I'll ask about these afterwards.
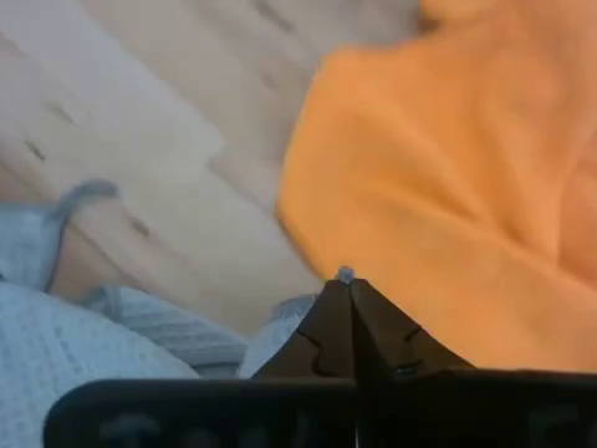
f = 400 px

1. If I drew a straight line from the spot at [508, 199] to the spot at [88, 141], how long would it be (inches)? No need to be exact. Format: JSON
{"answer_in": 10}
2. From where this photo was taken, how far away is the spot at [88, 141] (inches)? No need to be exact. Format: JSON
{"answer_in": 9}
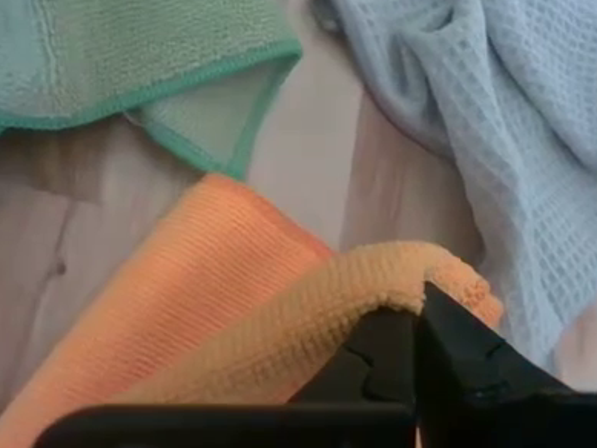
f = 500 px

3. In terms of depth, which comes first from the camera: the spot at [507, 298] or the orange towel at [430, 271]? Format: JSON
{"answer": "orange towel at [430, 271]"}
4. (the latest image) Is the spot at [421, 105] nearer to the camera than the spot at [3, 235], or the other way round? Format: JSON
{"answer": "spot at [3, 235]"}
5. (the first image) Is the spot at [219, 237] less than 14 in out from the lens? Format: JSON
{"answer": true}
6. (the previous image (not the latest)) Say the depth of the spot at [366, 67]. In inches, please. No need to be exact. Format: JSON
{"answer_in": 9}
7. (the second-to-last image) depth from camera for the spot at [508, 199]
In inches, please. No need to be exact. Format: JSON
{"answer_in": 9}
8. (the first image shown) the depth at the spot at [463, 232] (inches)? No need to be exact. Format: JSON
{"answer_in": 9}
